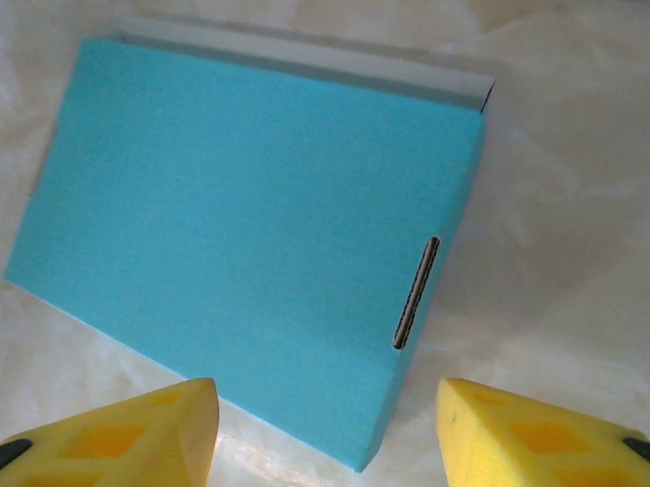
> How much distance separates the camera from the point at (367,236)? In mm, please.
Approximately 141 mm
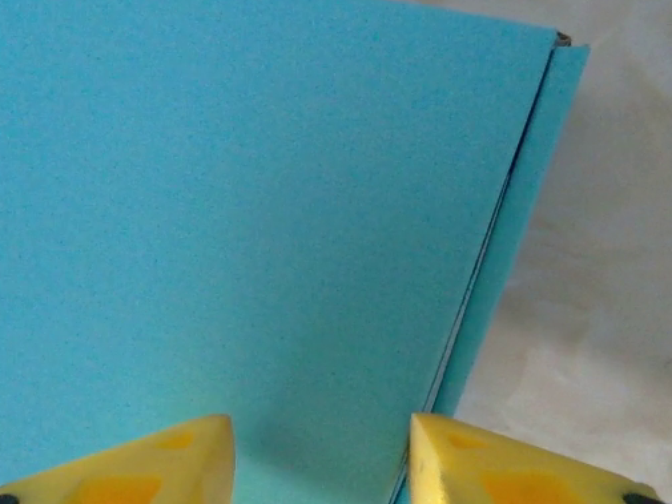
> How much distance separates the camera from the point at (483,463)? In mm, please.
Approximately 73 mm
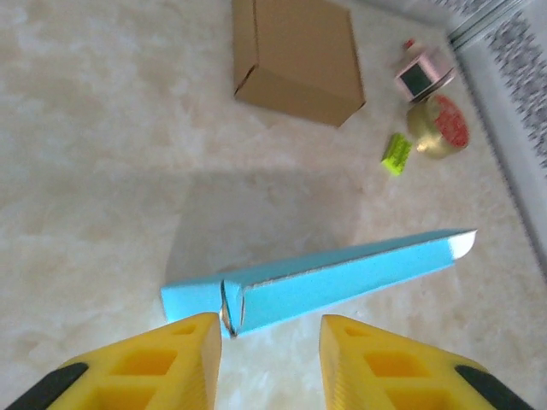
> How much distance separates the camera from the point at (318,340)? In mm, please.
Approximately 332 mm
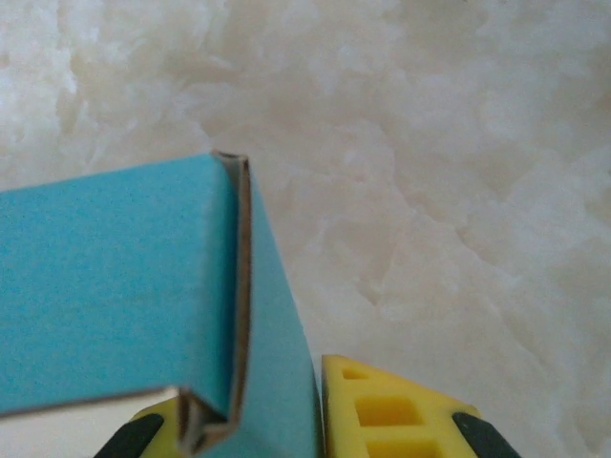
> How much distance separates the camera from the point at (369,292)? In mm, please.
Approximately 151 mm
